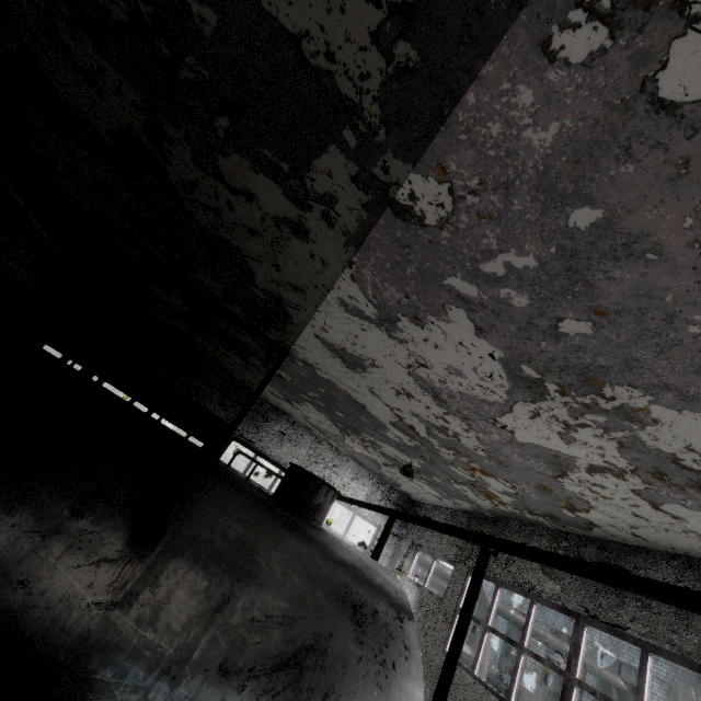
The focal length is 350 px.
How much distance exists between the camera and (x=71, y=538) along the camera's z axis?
2326mm

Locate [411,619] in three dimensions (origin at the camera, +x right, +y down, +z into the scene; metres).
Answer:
(0.60, 2.67, 3.49)

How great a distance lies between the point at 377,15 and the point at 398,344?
4.39m

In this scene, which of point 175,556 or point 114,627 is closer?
point 114,627

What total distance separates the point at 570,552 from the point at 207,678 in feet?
33.4

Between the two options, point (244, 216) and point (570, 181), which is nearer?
point (570, 181)

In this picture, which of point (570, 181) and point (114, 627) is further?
point (570, 181)

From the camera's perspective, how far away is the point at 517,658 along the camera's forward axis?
877 centimetres

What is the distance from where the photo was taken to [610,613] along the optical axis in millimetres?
7684

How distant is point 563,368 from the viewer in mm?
4660

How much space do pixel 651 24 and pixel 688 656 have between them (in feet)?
31.5

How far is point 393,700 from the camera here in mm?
2760

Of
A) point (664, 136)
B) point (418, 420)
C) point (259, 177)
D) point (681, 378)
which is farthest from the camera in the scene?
point (418, 420)

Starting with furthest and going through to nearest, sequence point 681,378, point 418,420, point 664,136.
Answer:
point 418,420, point 681,378, point 664,136

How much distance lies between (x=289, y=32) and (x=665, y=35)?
2.73 metres

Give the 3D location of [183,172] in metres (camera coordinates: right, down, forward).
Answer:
(-2.57, -2.73, 5.38)

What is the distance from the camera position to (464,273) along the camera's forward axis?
4.21 metres

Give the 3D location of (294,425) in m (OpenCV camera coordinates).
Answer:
(-2.58, 3.43, 16.03)

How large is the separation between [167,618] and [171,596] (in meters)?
0.12

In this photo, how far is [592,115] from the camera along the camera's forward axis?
98.0 inches

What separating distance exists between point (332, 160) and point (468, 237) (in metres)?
1.71

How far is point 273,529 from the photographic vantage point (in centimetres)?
335

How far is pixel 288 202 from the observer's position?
4746mm
